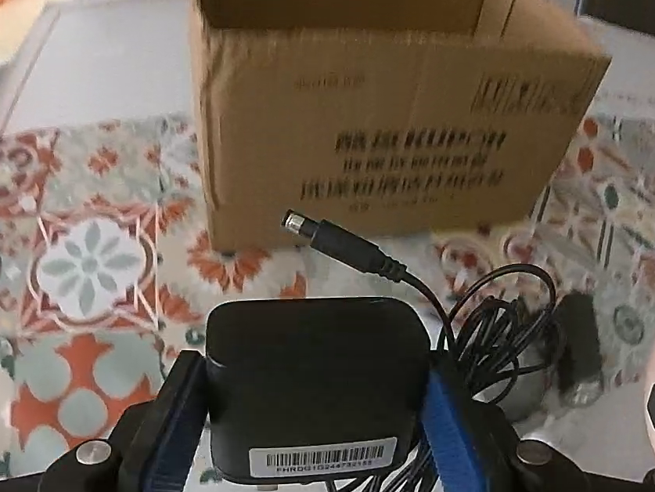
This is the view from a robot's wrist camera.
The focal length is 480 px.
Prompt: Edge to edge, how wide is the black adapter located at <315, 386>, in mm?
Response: 50 mm

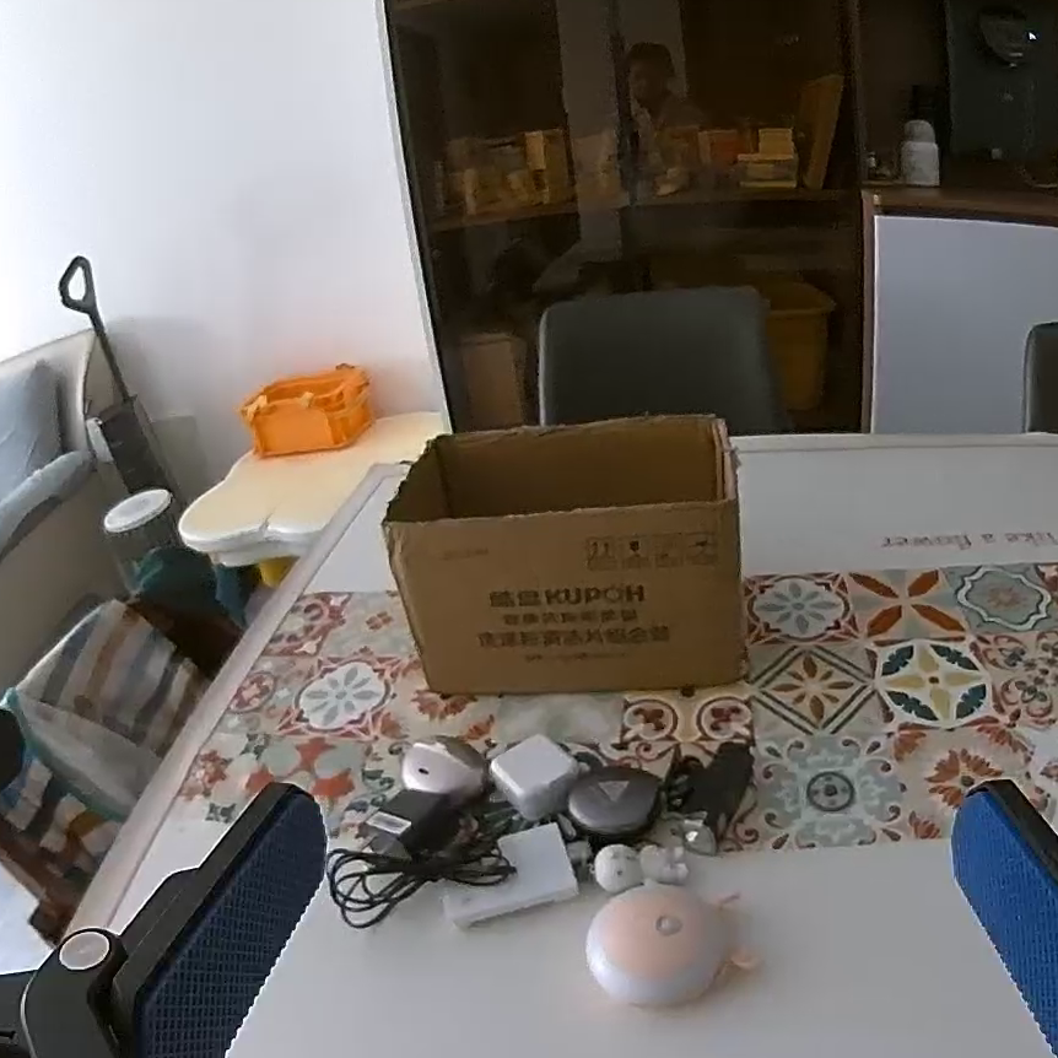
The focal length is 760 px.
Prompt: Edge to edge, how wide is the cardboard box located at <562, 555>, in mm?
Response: 235 mm

